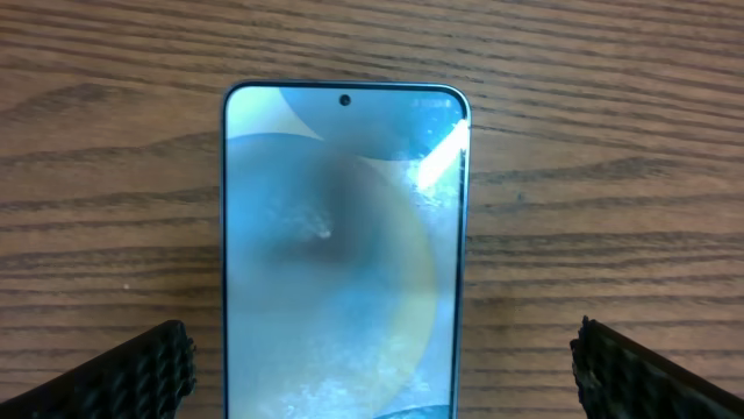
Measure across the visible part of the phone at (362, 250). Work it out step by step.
Actual span ≈ 7.4 cm
Edge pixels: (223, 250), (464, 250)
Apparent span = 464 - 223 = 241 px
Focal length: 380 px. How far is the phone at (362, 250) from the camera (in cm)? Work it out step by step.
Depth = focal length × actual span / apparent span = 380 × 7.4 / 241 = 11.7 cm
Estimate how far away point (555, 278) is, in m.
0.13
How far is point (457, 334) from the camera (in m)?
0.12
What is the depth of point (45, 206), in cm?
12.3
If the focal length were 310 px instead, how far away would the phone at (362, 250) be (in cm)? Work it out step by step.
Depth = focal length × actual span / apparent span = 310 × 7.4 / 241 = 9.5 cm
